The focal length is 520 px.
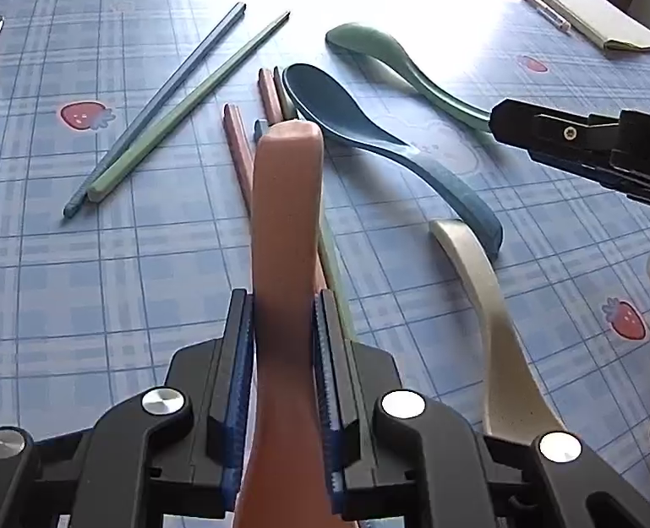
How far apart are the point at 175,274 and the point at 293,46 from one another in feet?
0.65

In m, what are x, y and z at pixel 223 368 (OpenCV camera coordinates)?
(-0.018, 0.019, 0.092)

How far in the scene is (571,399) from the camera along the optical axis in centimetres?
20.8

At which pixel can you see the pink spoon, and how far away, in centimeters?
(289, 285), 11.4 centimeters

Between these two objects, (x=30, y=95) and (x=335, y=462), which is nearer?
(x=335, y=462)

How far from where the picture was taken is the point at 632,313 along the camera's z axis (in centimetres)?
24.5

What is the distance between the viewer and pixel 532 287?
242mm

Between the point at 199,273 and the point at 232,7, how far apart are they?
0.785ft

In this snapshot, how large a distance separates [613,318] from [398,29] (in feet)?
0.88

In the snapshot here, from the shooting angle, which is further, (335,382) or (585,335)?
(585,335)

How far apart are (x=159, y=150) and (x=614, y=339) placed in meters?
0.25

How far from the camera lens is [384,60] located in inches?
12.67

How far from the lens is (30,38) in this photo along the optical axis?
0.908 feet

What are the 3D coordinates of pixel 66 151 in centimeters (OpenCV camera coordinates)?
(-12.6, -5.2, 22.8)

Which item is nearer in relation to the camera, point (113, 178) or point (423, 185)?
point (113, 178)

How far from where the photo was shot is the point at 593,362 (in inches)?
8.71

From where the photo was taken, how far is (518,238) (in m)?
0.26

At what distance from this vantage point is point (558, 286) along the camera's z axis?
0.25m
